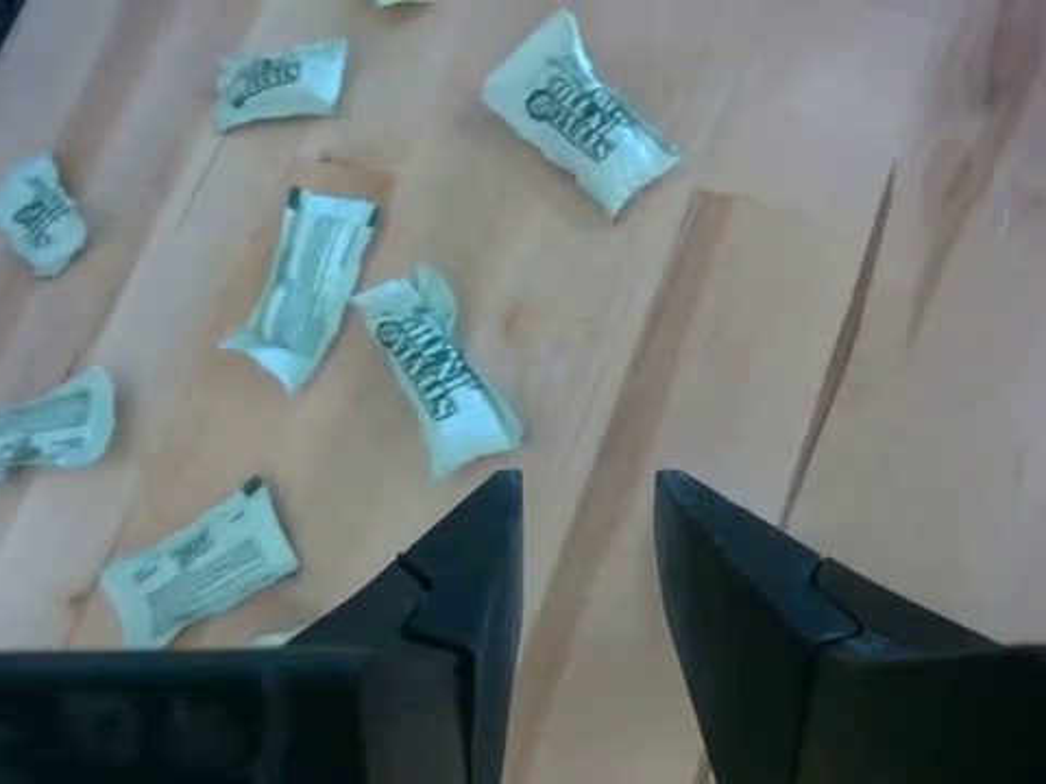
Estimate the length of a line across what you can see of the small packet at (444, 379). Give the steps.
Physical size ≈ 5.2 cm
Edges: (397, 279), (480, 456)
Size in the image = √((480 − 397)² + (456 − 279)²) = 195 px
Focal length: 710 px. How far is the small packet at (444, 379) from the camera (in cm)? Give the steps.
Depth = focal length × physical size ÷ size in the image = 710 × 5.2 ÷ 195 = 18.9 cm
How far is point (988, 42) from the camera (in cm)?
16.4
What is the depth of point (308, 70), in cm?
22.4
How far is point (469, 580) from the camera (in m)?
0.071
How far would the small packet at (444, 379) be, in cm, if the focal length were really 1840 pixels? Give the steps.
Depth = focal length × physical size ÷ size in the image = 1840 × 5.2 ÷ 195 = 49.1 cm
